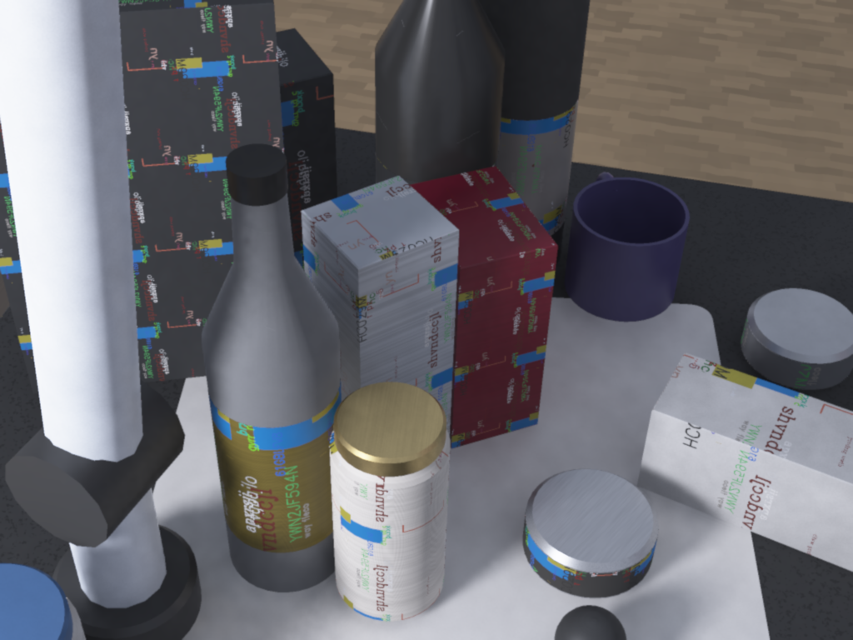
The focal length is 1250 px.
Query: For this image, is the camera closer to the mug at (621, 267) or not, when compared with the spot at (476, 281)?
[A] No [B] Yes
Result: A
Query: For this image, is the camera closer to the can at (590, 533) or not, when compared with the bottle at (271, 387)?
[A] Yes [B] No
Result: B
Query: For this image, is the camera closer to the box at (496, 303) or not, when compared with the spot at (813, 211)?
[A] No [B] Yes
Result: B
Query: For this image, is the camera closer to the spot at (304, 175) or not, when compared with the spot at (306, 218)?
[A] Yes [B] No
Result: B
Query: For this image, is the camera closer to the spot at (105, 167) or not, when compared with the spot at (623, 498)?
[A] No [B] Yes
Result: B
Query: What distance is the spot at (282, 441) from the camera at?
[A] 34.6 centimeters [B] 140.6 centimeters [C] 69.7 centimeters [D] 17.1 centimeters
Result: C
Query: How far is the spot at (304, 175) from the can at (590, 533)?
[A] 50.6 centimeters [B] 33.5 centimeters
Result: B
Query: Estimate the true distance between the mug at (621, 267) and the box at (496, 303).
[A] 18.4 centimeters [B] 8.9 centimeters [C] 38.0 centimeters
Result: A
